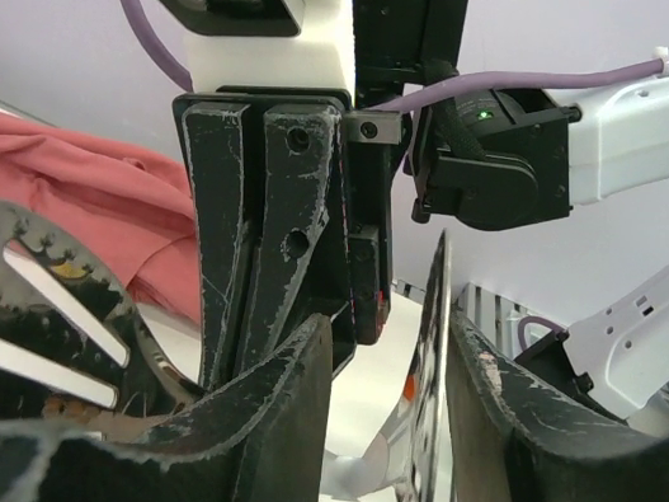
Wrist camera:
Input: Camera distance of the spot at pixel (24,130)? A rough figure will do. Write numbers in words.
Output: fifty-two centimetres
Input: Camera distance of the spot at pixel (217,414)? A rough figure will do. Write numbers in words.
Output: eight centimetres
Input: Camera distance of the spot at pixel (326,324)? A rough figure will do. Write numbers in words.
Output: thirteen centimetres
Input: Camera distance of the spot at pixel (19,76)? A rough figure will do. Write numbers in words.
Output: seventy-four centimetres
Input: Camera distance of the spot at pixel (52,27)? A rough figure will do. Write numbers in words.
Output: seventy centimetres
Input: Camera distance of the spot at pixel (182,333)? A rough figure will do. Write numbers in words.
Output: forty-nine centimetres
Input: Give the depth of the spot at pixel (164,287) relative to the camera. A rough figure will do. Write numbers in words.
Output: forty-eight centimetres
